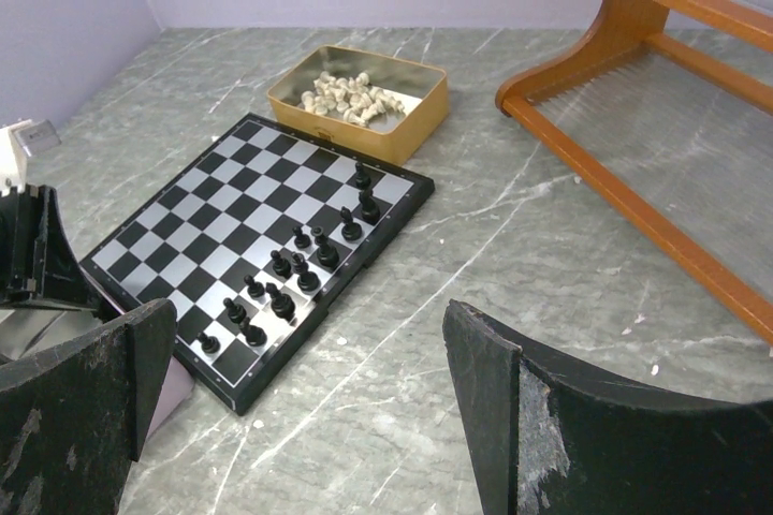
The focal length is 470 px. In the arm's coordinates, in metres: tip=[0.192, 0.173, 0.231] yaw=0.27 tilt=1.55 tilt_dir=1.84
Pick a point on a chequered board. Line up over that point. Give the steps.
Chequered board: at (268, 182)
Spot straight below the gripper: (401, 480)
Error right in the image ≈ -0.112 m
Error up in the image ≈ 0.306 m
Image right, in the arm's axes = (cos(yaw), sin(yaw)) = (cos(0.27), sin(0.27)) = (0.964, 0.267)
Image up, in the arm's axes = (-sin(yaw), cos(yaw)) = (-0.267, 0.964)
Move = error right × image right + error up × image up = -0.112 × (0.964, 0.267) + 0.306 × (-0.267, 0.964) = (-0.190, 0.265) m
Goal = tip + move = (0.192, 0.173) + (-0.190, 0.265) = (0.002, 0.438) m
Distance to move = √((-0.190)² + 0.265²) = 0.326 m
Lined up before moving (within 0.02 m)? 0.326 ≥ 0.02, so no
